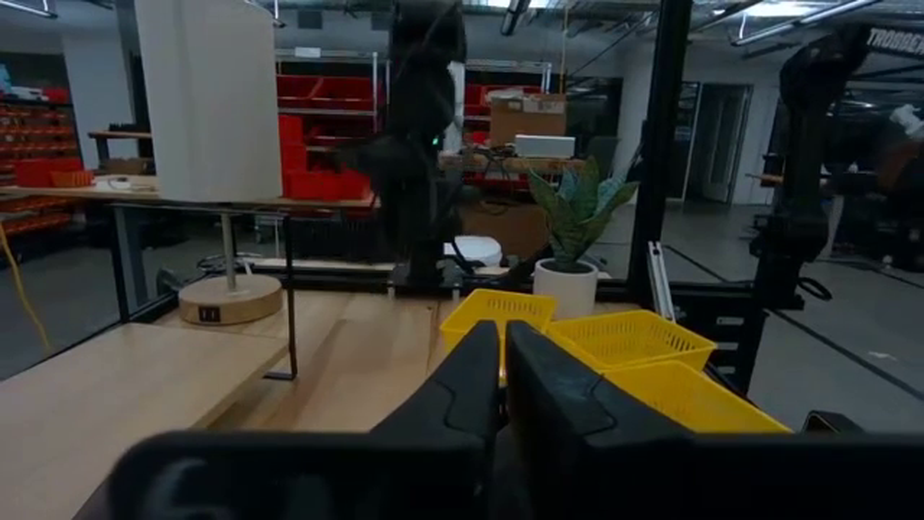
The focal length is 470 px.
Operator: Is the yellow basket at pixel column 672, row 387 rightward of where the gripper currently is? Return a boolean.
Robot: True
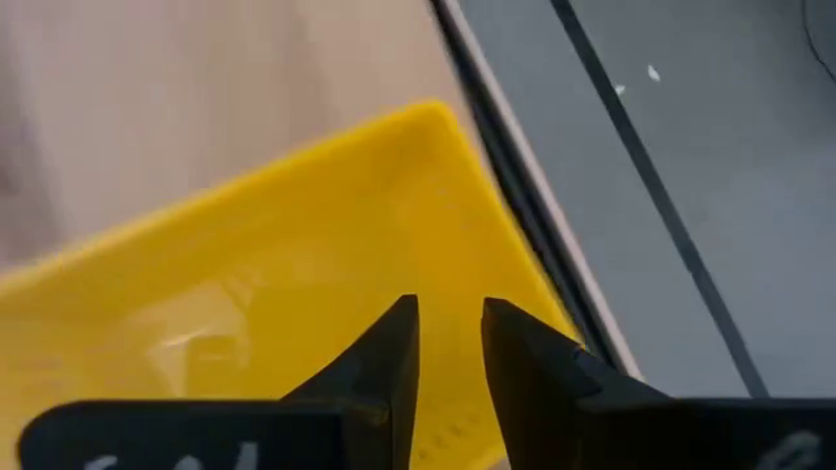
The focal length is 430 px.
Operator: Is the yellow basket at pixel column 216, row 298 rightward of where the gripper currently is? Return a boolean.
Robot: False
